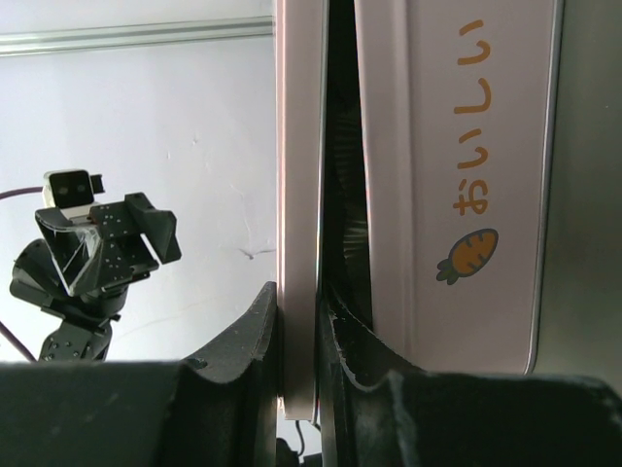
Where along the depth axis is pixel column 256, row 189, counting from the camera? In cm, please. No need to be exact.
81 cm or so.
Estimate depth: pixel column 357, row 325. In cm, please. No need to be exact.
Estimated at 10 cm.
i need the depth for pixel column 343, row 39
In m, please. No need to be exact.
Its depth is about 0.10 m.
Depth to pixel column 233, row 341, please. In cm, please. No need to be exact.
9 cm from the camera.
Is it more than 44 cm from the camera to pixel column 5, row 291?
Yes
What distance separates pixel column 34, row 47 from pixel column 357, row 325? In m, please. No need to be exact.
roughly 0.91 m
